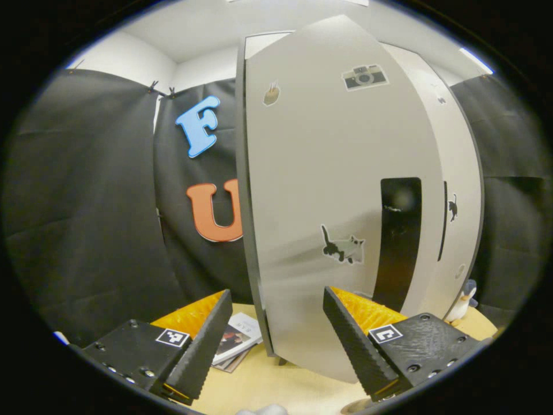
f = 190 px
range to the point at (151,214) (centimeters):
72.1
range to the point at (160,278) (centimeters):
70.3
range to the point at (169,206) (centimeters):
81.8
